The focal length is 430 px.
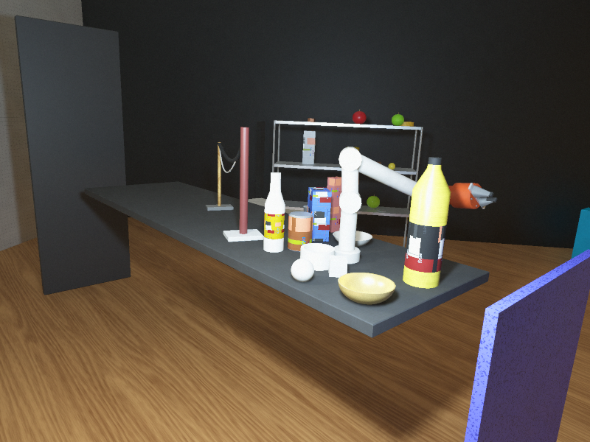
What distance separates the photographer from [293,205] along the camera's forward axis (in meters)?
2.579

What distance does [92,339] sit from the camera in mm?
1944

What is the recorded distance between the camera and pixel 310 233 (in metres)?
1.266

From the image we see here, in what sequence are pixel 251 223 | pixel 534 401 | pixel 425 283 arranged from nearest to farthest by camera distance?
1. pixel 534 401
2. pixel 425 283
3. pixel 251 223

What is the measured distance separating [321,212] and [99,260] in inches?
68.31

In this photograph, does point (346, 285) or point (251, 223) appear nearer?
point (346, 285)

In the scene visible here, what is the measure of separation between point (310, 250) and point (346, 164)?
0.258 meters

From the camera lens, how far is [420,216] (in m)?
1.004

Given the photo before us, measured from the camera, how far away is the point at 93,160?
2.406 meters

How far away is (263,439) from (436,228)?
90.7cm

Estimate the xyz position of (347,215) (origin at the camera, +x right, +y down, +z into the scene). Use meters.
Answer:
(0.143, -0.015, 1.161)

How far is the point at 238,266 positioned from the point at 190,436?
2.112 feet

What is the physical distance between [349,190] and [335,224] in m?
0.375

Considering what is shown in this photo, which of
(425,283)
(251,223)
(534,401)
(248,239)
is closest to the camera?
(534,401)

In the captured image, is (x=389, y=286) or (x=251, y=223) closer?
(x=389, y=286)

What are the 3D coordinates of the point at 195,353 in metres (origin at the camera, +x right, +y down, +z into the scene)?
(-0.435, 0.581, 1.873)

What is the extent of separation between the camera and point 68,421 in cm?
143.5

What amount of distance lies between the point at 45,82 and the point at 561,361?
2455mm

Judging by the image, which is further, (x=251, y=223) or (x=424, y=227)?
(x=251, y=223)

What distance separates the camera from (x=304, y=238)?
1257 mm

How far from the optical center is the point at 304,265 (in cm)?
101.5

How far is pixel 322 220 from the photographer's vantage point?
1373mm

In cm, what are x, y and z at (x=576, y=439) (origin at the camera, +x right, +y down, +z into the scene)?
(95.6, 74.3, 145.1)
